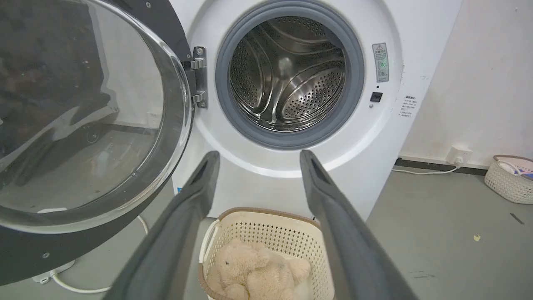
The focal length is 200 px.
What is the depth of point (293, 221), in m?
0.563
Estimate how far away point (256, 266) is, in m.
0.451
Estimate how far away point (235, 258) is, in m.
0.467
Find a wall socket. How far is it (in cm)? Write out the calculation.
Pixel: (459, 151)
Endpoints: (449, 151), (468, 160)
Apparent size = √((468 - 449)² + (160 - 151)²) = 21 px
Real size ≈ 11.0 cm
Distance from the camera = focal length · real size / apparent size = 200 · 11.0 / 21 = 104.8 cm
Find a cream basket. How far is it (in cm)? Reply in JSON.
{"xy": [289, 233], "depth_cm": 57.9}
